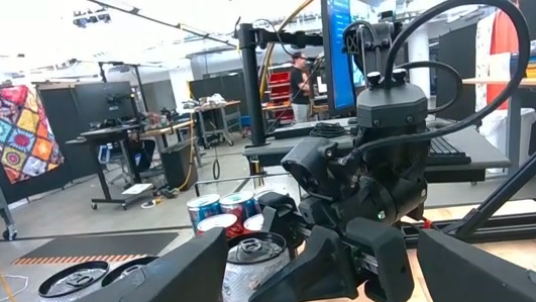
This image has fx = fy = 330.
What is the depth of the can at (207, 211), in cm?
50.0
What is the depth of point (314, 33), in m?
1.140
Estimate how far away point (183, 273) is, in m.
0.073
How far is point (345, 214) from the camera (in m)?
0.273
